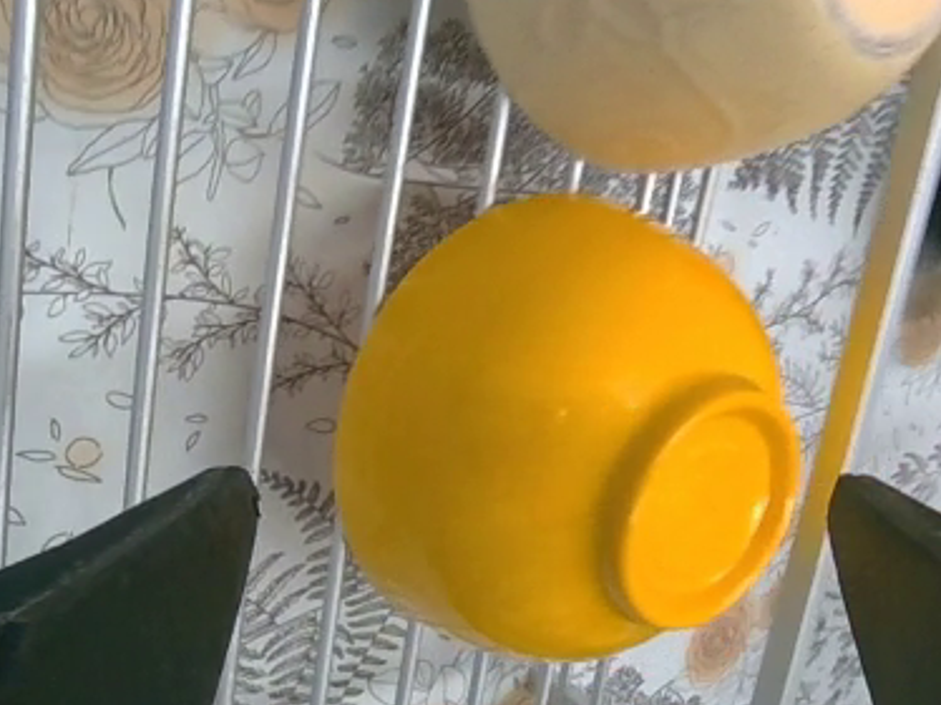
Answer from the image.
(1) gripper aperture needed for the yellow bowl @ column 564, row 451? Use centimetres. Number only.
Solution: 10
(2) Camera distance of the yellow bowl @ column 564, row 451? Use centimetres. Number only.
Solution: 19
